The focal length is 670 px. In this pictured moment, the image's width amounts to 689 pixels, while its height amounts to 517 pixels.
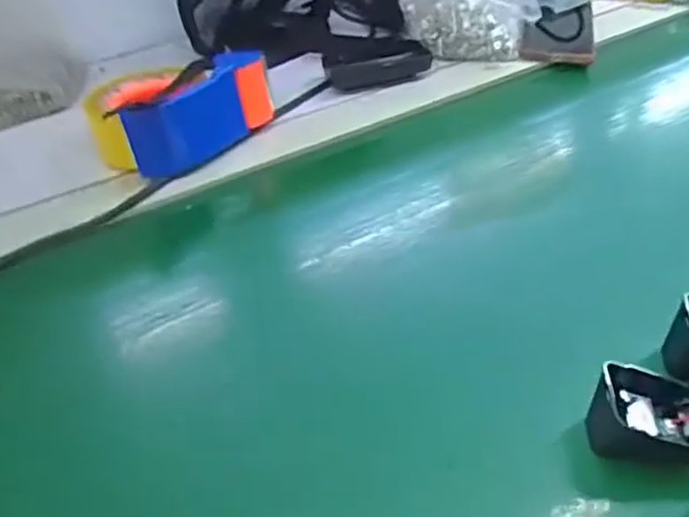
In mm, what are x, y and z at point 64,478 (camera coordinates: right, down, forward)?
(-257, 202, 612)

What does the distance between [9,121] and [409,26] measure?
0.43 meters

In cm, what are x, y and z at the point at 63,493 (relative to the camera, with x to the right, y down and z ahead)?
(-25.7, 21.5, 61.1)

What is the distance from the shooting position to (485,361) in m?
1.04

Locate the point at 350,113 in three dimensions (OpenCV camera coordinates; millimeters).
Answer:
(6, -147, 678)

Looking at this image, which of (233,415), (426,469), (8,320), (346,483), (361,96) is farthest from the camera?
(426,469)

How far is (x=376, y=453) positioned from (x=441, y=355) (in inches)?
7.17

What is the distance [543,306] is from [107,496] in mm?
703

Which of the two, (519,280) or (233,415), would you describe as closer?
(233,415)

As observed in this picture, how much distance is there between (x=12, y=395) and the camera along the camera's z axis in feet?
1.82

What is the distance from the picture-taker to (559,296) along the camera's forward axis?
106.2 cm

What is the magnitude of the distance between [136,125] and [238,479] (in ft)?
1.45

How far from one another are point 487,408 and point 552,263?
0.825 feet

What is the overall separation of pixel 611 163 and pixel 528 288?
22.8cm

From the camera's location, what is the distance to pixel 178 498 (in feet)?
2.37

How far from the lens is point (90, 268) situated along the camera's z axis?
62.9cm

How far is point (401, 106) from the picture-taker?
69.8 cm

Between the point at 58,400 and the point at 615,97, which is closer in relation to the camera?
the point at 58,400

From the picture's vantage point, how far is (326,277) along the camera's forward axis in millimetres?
949

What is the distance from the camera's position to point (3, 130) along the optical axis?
63.5 centimetres

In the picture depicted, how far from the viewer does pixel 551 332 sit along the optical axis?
106.5 centimetres

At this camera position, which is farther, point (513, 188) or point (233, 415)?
point (513, 188)

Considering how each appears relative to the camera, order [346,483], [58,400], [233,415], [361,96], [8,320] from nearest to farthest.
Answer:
[8,320] < [58,400] < [361,96] < [233,415] < [346,483]
